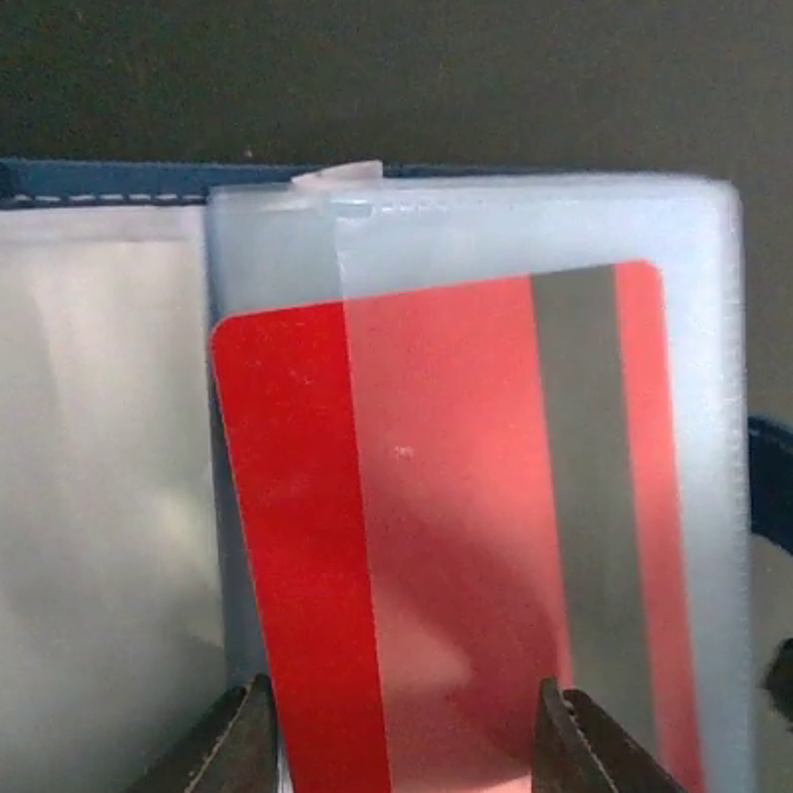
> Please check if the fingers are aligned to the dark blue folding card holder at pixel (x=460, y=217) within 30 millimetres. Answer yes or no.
no
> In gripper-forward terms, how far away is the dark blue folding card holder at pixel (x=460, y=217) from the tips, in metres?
0.014 metres
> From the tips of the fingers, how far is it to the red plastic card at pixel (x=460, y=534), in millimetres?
26 millimetres
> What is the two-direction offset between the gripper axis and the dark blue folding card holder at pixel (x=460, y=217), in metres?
right: 0.006 metres / up: 0.059 metres
